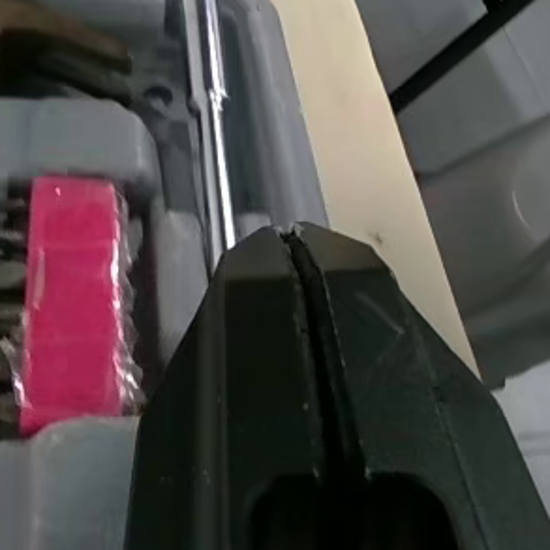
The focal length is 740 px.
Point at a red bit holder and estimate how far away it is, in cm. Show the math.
Pixel: (74, 336)
Edges: (27, 305), (123, 309)
Apparent size = sqrt((123 - 27)^2 + (309 - 305)^2) = 96 px
Physical size: about 1.6 cm
Distance = focal length * physical size / apparent size = 740 * 1.6 / 96 = 12.3 cm
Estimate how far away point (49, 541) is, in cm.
10.2
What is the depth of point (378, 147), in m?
0.187
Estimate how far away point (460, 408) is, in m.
0.064
